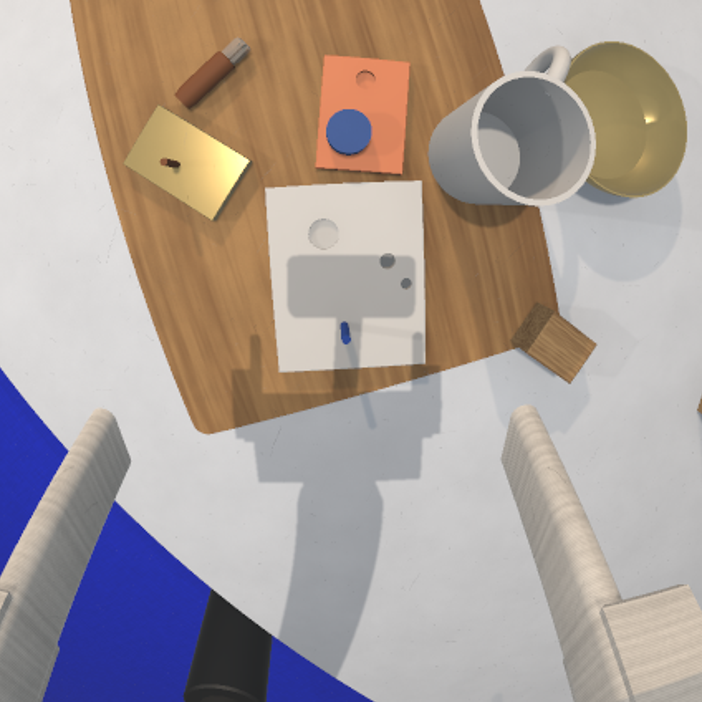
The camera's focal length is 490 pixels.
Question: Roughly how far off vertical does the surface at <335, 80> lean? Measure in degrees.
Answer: 90

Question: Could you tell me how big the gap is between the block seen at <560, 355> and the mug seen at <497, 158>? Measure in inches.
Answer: 3

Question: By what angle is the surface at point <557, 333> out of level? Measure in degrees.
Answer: 0

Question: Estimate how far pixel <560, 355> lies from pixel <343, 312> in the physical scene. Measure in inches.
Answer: 6

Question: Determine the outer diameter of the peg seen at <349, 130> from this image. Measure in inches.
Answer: 1

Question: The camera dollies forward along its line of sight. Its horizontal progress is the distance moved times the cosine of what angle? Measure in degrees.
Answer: 73

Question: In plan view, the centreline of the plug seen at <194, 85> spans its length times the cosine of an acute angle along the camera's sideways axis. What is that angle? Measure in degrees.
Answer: 42

